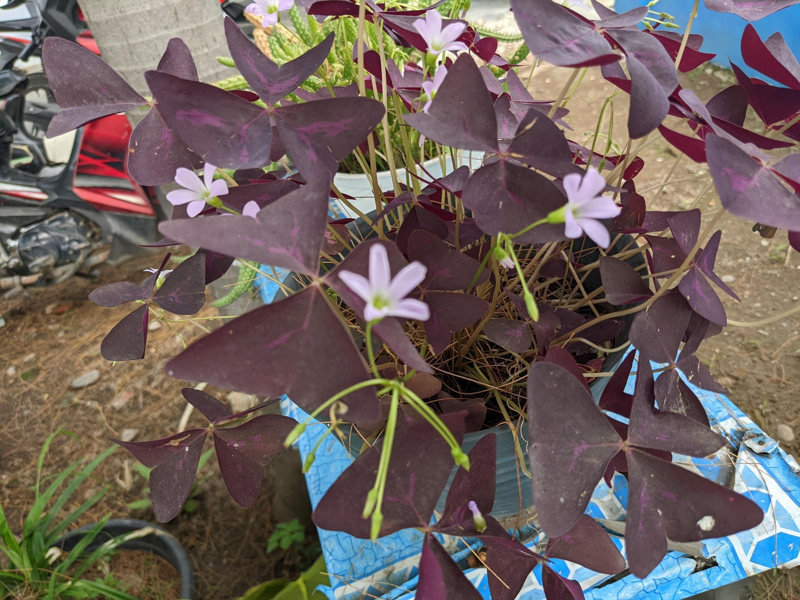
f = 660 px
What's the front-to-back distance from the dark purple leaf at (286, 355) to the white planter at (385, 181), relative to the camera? 0.368m
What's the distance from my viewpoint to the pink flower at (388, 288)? 0.152m
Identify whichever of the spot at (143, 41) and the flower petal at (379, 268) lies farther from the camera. the spot at (143, 41)
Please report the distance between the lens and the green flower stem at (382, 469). 0.158m
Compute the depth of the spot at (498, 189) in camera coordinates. 0.191m
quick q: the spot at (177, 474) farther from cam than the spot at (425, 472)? yes
